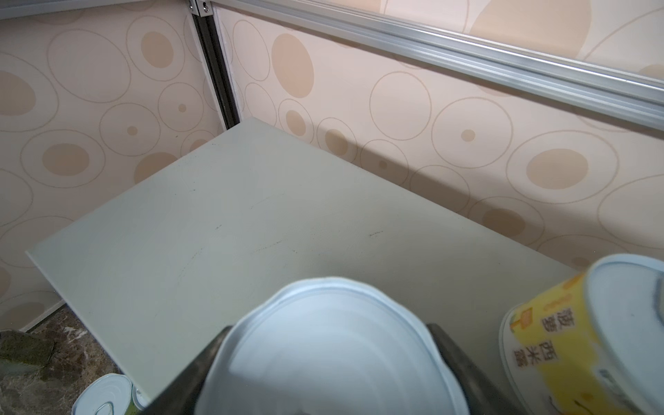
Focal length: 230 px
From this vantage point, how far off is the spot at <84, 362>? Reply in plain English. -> About 409 mm from the camera.
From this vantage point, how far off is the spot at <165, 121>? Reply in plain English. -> About 526 mm from the camera.
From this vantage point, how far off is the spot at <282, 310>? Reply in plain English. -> About 73 mm from the camera.
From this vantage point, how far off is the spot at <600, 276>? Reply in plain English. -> About 104 mm from the camera.
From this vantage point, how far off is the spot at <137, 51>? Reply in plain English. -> About 433 mm from the camera.
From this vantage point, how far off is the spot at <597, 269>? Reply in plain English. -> About 106 mm from the camera.
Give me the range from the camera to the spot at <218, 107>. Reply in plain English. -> It's roughly 611 mm from the lens.
